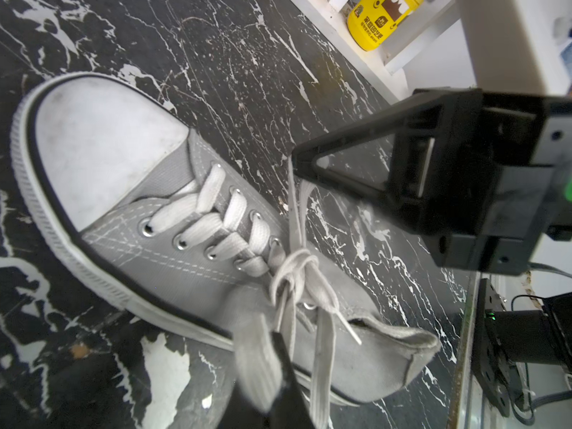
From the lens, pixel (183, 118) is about 16.9 cm away.
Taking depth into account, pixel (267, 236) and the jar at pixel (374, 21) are 41.9 cm apart.
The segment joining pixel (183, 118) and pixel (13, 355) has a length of 14.7 cm.
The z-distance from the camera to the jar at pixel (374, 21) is 38.4 cm.
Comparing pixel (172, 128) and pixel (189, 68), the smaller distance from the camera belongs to pixel (172, 128).
